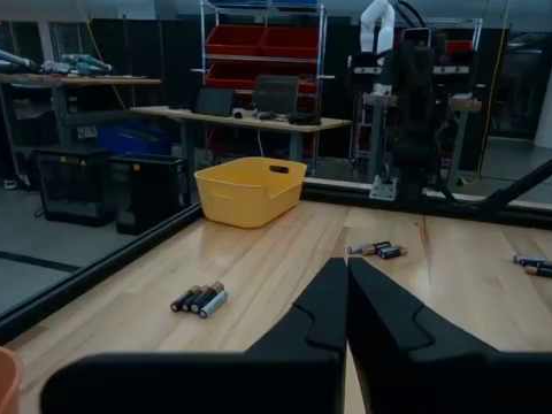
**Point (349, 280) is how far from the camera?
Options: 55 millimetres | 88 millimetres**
88 millimetres

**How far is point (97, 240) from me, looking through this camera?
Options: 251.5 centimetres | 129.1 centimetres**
251.5 centimetres

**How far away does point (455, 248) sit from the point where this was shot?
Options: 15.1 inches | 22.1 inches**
22.1 inches

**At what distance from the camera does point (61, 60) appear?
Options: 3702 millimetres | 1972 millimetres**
3702 millimetres

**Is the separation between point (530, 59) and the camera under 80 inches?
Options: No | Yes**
No

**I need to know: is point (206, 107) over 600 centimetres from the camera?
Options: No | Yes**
No

